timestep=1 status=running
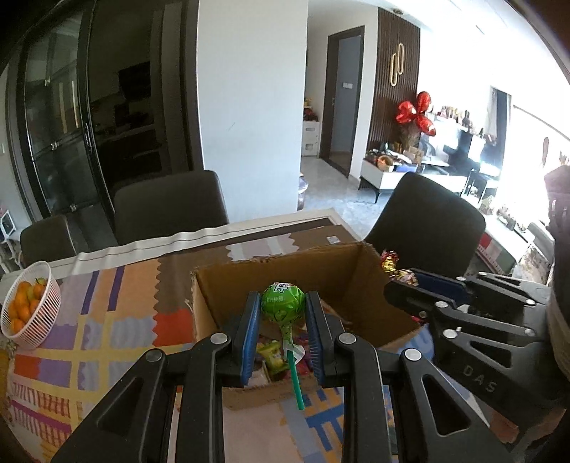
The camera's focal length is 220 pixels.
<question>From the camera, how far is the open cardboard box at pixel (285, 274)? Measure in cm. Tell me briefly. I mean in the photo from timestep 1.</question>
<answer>Estimated at 28.4cm.</answer>
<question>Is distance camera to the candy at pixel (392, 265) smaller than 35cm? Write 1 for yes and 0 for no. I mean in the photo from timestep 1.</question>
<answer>1</answer>
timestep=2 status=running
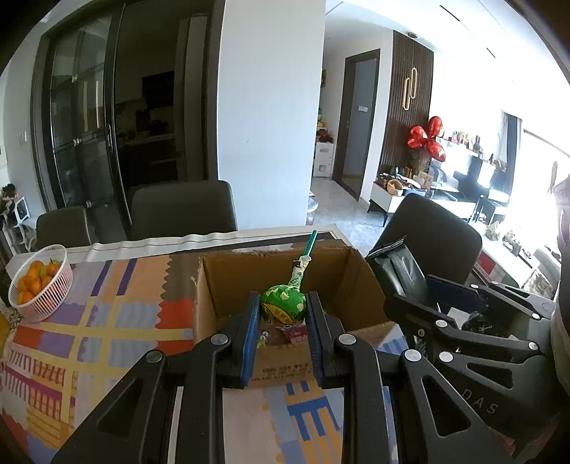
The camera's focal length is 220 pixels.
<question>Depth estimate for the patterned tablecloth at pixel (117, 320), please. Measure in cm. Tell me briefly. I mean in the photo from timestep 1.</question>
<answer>32.3cm, roughly.</answer>
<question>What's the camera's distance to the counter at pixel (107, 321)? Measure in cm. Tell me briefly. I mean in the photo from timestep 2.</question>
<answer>Roughly 32.5cm from the viewpoint.</answer>
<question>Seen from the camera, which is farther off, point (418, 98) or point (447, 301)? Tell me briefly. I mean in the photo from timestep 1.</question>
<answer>That's point (418, 98).</answer>
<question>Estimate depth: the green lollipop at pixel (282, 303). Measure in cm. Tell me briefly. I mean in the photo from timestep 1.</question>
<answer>11.3cm from the camera.</answer>
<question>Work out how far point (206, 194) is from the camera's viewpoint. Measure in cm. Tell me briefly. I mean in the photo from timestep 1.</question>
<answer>The depth is 62.8cm.</answer>
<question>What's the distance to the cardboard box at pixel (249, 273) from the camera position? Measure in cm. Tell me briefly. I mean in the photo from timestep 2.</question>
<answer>Estimated at 32.2cm.</answer>
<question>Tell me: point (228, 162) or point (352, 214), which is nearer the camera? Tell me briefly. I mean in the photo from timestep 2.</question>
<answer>Pretty sure it's point (228, 162).</answer>
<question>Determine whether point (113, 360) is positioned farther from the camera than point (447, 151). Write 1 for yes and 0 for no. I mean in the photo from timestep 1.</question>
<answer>0</answer>
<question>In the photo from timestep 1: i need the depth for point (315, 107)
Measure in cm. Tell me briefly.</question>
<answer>That's 305.8cm.</answer>
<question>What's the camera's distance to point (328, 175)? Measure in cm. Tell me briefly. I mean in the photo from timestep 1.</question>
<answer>It's 280.3cm away.</answer>
